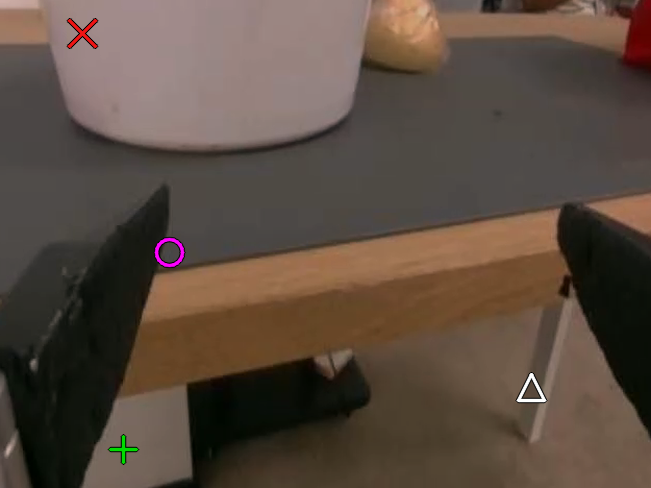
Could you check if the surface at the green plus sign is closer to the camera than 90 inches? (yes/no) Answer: Yes
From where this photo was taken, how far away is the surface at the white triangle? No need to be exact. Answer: 50 inches
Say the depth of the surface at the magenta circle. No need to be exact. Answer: 8 inches
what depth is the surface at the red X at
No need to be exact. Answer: 10 inches
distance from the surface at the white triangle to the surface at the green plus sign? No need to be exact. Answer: 38 inches
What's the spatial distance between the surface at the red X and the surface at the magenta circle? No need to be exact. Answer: 5 inches
